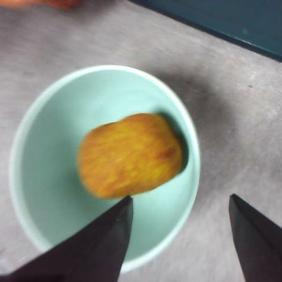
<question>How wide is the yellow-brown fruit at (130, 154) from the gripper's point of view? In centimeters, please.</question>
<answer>4.9 cm or so.</answer>
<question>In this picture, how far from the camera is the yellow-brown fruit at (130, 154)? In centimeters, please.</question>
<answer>About 16.2 cm from the camera.</answer>
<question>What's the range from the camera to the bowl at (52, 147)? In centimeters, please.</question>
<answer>I'd estimate 18.8 cm.</answer>
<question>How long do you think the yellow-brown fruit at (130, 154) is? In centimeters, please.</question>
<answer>It measures roughly 6.9 cm.</answer>
